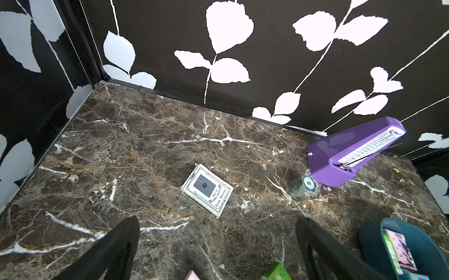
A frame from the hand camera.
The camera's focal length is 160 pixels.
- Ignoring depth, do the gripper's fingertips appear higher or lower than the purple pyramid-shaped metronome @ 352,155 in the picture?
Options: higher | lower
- lower
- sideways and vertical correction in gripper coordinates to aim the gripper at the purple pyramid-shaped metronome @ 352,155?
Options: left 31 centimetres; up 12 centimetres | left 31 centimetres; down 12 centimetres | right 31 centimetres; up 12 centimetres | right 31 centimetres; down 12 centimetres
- right 31 centimetres; down 12 centimetres
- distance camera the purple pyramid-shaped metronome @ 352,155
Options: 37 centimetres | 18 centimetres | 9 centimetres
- 37 centimetres
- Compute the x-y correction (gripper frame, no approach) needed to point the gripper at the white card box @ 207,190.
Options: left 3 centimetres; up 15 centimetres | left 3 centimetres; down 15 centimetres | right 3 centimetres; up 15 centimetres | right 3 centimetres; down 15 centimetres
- left 3 centimetres; down 15 centimetres
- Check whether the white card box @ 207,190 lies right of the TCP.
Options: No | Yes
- No
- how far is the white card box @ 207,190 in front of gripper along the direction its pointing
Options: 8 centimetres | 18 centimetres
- 18 centimetres
